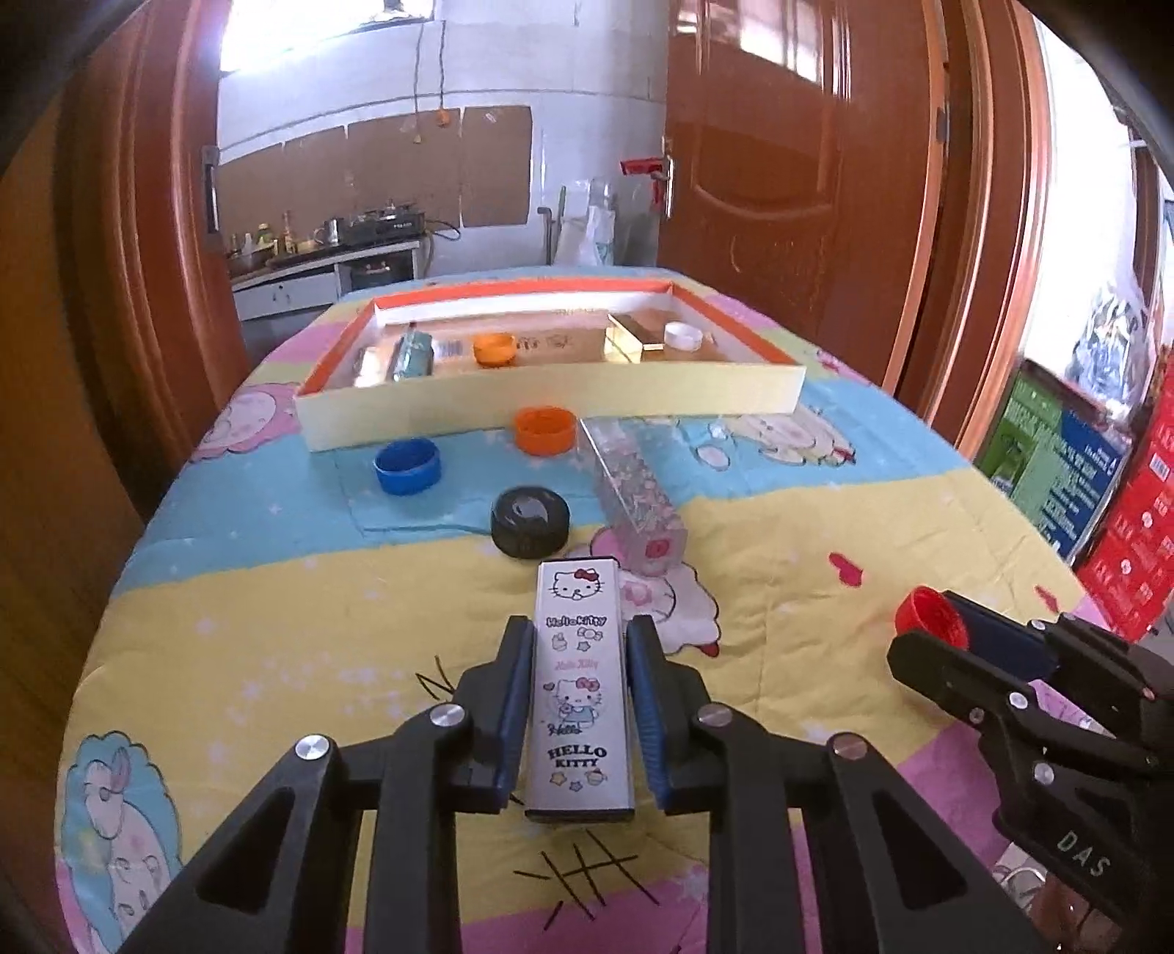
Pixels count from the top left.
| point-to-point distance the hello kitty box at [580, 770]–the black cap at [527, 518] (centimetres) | 9 |
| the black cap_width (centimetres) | 3 |
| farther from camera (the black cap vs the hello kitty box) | black cap |
